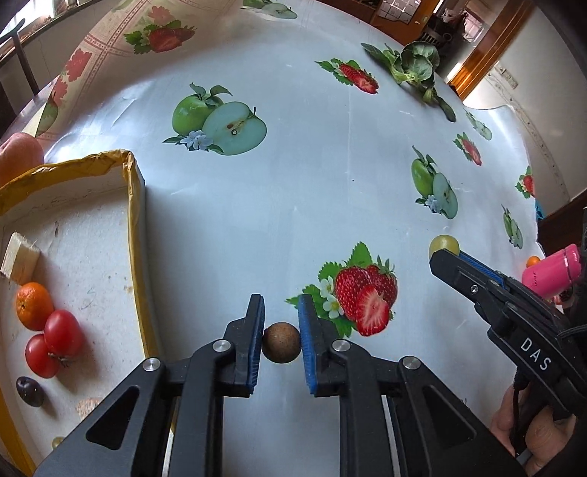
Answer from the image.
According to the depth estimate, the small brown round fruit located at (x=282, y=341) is 10.3 cm from the camera.
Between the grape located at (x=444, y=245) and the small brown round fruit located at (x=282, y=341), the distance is 11.2 cm.
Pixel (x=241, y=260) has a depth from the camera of 15.4 cm.
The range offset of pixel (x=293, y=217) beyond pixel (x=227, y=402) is 6.1 cm.
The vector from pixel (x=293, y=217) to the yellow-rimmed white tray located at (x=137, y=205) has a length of 11.2 cm.
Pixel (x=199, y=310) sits 13.4 cm from the camera.
